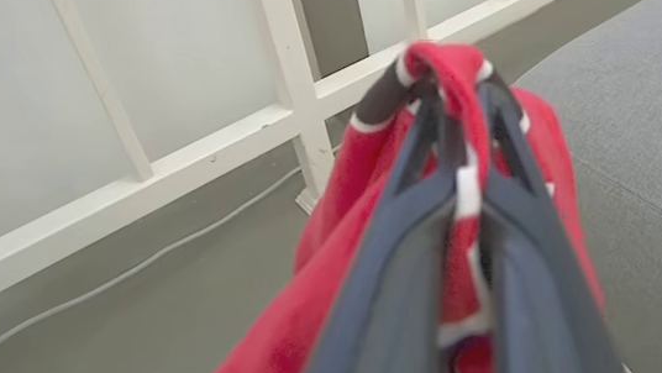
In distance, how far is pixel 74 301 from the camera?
88.6cm

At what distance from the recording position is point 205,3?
35.42 inches

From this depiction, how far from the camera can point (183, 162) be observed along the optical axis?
2.471 ft

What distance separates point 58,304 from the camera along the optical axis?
2.937ft

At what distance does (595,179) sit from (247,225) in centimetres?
55.0

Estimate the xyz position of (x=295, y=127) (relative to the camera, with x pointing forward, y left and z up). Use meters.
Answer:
(0.806, 0.045, 0.079)

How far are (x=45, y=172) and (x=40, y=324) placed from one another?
20.3cm

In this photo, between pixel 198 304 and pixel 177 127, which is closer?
pixel 198 304

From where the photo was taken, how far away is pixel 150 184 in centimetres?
73.7

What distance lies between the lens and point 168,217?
973 mm

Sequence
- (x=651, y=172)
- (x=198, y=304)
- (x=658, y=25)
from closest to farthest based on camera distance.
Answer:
(x=651, y=172), (x=658, y=25), (x=198, y=304)

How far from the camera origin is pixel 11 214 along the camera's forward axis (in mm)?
926

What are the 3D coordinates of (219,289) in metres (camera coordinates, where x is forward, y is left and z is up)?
(0.848, 0.139, -0.128)

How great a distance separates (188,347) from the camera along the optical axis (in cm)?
79.2

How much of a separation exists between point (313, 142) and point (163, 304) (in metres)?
0.278

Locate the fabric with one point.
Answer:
(339,258)

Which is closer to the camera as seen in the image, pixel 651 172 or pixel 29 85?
pixel 651 172

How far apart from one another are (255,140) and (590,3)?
814 millimetres
